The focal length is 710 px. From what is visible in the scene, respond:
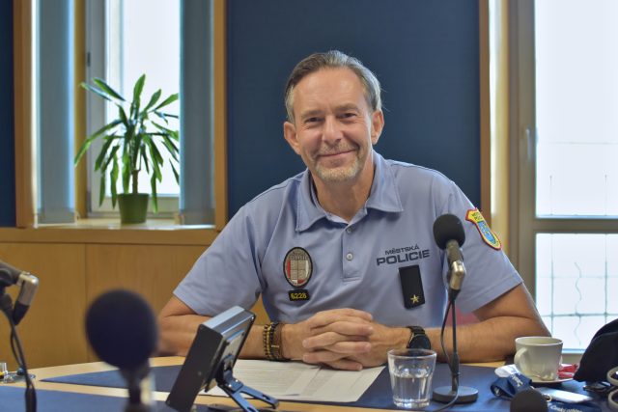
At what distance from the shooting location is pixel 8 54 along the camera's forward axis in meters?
3.01

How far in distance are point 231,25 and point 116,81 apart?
108 cm

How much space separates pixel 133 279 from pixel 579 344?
1.94m

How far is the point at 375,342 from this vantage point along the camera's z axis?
4.99 feet

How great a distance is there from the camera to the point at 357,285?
1782 mm

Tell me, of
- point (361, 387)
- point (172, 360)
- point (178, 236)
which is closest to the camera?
point (361, 387)

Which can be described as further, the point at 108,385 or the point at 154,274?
the point at 154,274

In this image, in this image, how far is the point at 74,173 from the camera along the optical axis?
136 inches

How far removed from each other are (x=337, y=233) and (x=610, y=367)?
76 centimetres

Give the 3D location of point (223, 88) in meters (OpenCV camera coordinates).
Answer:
(-0.33, -0.46, 2.76)

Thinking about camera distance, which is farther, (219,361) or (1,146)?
(1,146)

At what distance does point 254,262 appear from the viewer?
1.91 meters

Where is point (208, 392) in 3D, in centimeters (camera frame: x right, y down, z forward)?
(-19, 35, 131)

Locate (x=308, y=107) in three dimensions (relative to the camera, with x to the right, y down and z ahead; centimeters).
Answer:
(0, -26, 184)

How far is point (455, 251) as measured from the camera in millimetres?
1174

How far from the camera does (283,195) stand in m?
1.97

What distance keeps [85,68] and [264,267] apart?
216 centimetres

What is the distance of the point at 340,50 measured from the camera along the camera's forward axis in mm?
2721

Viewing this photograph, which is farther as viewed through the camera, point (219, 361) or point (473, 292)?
point (473, 292)

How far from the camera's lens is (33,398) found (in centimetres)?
106

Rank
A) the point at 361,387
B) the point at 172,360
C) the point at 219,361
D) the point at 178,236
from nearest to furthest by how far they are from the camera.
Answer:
the point at 219,361 < the point at 361,387 < the point at 172,360 < the point at 178,236

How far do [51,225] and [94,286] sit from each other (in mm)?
384

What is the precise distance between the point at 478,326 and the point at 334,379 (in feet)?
1.33
